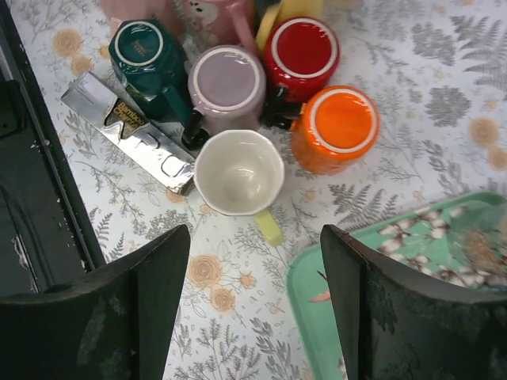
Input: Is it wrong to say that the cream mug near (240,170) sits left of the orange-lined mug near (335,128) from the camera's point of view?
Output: No.
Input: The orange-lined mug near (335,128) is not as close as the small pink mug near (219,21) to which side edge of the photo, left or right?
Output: Left.
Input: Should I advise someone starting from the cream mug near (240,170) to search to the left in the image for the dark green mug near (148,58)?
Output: Yes.
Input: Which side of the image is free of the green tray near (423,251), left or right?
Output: Left.
